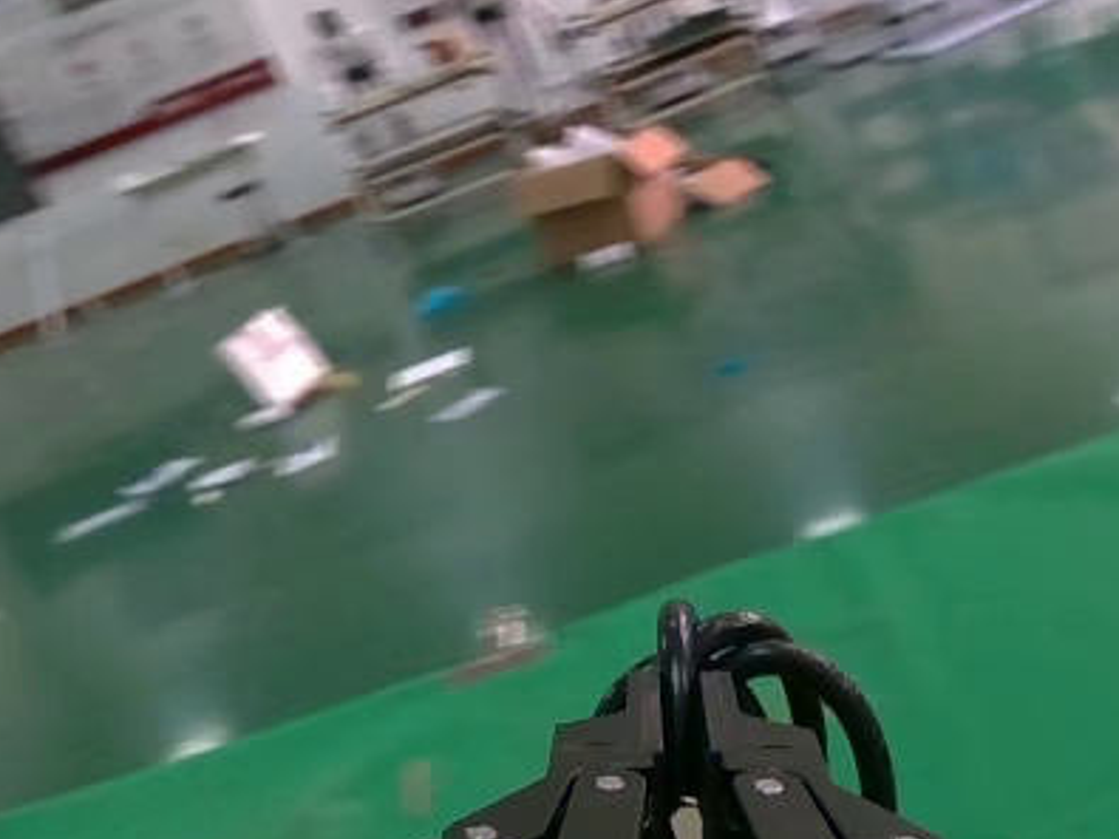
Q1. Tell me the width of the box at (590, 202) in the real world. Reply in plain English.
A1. Around 0.36m, I'd say.

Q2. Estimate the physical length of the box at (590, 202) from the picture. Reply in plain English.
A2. I'd say 0.61m.

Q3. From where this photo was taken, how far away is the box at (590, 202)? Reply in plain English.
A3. 4.42m from the camera.

